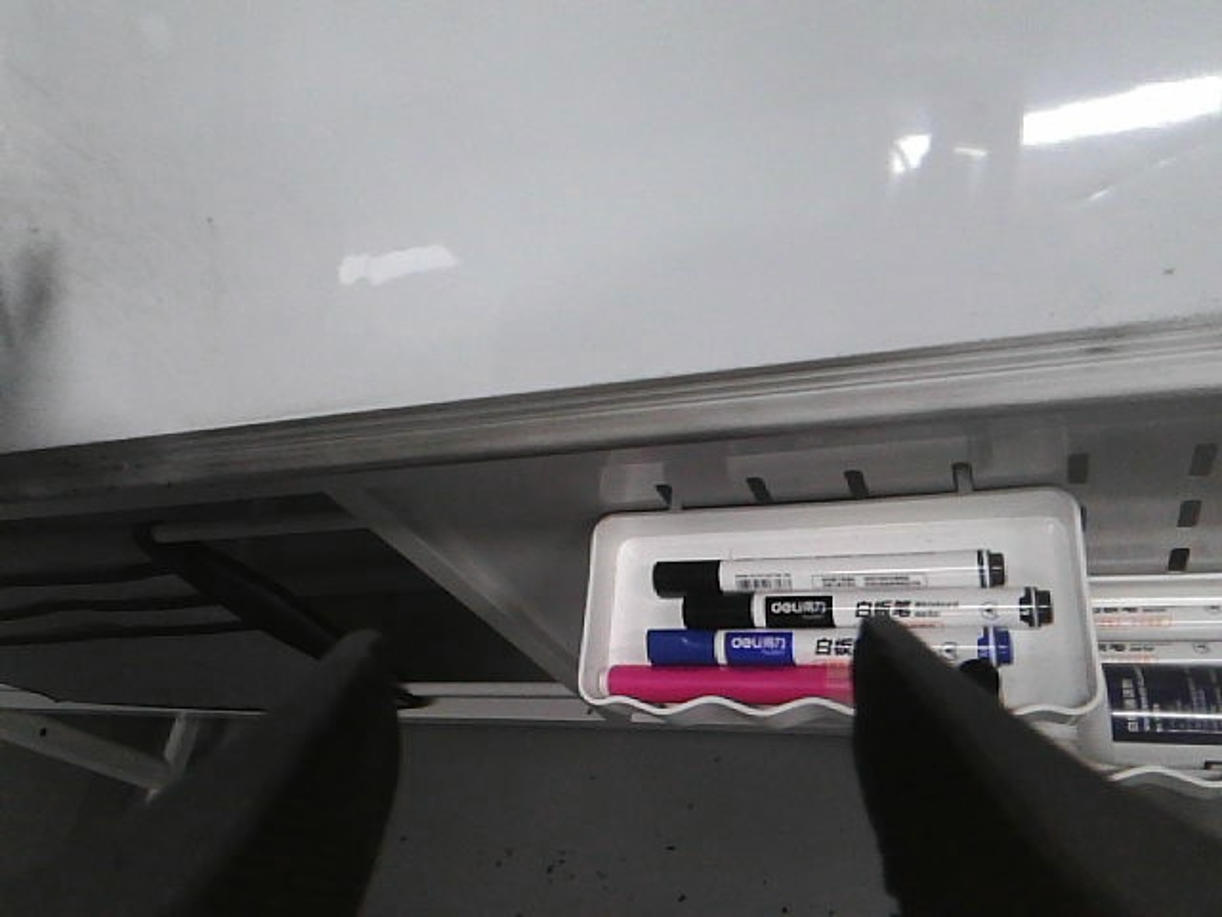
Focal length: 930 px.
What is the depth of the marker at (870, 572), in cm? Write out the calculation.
Physical size ≈ 14.3 cm
Opposite edges: (653, 579), (1003, 568)
Size in the image = √((1003 - 653)² + (579 - 568)²) = 350 px
Depth = focal length × physical size / size in the image = 930 × 14.3 / 350 = 38.0 cm
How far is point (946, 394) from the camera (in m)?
0.241
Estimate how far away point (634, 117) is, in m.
0.248
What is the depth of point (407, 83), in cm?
26.6
